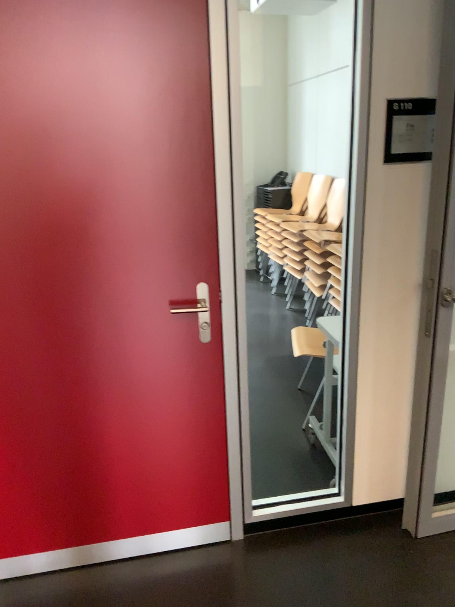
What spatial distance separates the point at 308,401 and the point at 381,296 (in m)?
1.34

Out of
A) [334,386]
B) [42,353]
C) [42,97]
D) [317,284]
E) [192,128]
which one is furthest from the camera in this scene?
[317,284]

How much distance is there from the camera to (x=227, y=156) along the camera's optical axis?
1657 mm

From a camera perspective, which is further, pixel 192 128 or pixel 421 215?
pixel 421 215

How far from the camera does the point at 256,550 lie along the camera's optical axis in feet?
6.74

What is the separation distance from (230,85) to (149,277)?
67 cm

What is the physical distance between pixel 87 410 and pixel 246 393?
1.62 metres

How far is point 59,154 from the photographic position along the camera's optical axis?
5.14ft

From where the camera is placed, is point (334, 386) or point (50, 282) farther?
point (334, 386)

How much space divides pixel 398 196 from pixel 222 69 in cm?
76

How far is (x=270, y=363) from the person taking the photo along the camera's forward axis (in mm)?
3674

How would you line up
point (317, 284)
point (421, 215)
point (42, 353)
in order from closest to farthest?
1. point (42, 353)
2. point (421, 215)
3. point (317, 284)

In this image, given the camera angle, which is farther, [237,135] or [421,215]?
[421,215]

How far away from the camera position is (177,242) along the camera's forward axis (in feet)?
5.66

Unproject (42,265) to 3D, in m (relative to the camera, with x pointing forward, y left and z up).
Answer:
(1.66, 0.60, 0.10)

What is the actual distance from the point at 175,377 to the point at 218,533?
0.74 m

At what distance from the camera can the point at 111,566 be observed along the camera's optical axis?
6.58 ft

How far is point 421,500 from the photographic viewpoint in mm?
2039

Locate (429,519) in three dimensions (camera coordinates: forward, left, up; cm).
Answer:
(207, -83, -91)

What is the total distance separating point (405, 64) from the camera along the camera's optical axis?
1.69 metres

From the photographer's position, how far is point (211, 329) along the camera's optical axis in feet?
6.03

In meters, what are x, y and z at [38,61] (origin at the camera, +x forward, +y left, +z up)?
(1.48, 0.55, 0.69)

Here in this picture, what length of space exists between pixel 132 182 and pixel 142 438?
95cm
